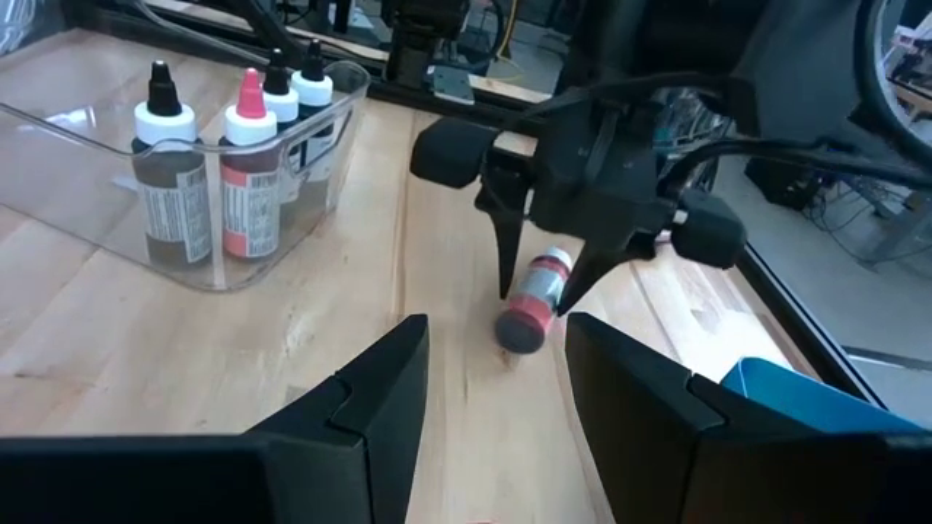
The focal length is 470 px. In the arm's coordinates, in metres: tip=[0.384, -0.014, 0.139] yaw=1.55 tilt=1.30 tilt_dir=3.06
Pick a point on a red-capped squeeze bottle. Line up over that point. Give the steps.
Red-capped squeeze bottle: pixel (526, 319)
Spot straight below the gripper: below the image
Gap right in the image ≈ 0.055 m
Gap up in the image ≈ 0.137 m
Image right, in the arm's axes = (cos(yaw), sin(yaw)) = (cos(1.55), sin(1.55)) = (0.021, 1.000)
Image up, in the arm's axes = (-sin(yaw), cos(yaw)) = (-1.000, 0.021)
Move = gap right · image right + gap up · image up = 0.055 · (0.021, 1.000) + 0.137 · (-1.000, 0.021) = (-0.136, 0.058) m
Target = tip + move = (0.384, -0.014) + (-0.136, 0.058) = (0.248, 0.044) m
Distance to move = √((-0.136)² + 0.058²) = 0.148 m
Already lined up (within 0.02 m)? 0.148 ≥ 0.02, so no
